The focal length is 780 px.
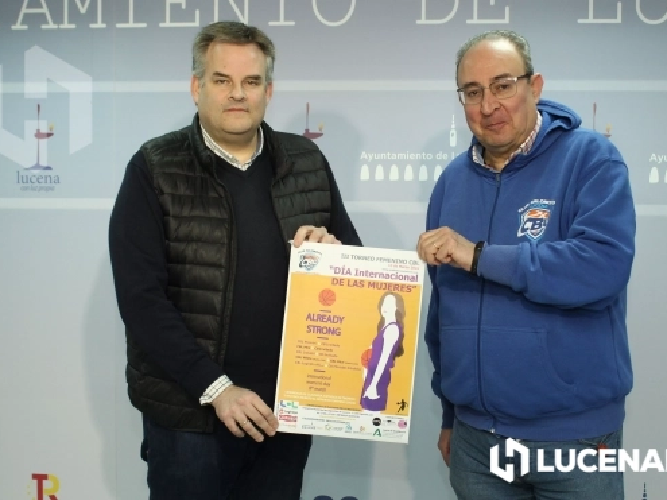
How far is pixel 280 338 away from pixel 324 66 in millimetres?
1450

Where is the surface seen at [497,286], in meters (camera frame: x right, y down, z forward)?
(0.42, 0.09, 1.99)

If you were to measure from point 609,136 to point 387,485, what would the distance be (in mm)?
1702

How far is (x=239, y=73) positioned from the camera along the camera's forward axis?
6.98 ft

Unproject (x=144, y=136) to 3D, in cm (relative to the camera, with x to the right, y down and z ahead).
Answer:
(-80, -48, 334)

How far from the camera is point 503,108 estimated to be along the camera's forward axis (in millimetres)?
1978

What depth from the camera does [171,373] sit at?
2.08 meters

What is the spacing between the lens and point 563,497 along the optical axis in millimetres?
1964

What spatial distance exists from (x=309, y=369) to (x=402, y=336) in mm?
272

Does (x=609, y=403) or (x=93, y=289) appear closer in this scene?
(x=609, y=403)

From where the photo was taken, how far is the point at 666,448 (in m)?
3.12

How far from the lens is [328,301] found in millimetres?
2159

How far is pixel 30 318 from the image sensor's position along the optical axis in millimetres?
3452

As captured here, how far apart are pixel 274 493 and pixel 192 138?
1.05 meters

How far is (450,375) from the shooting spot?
6.84 ft

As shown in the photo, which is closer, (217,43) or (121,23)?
(217,43)

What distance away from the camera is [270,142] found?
2.29 m

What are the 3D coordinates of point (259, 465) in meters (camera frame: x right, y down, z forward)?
(-0.22, 0.63, 2.28)

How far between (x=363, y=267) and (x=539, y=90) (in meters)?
0.67

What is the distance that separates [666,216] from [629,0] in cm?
86

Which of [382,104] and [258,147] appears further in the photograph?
[382,104]
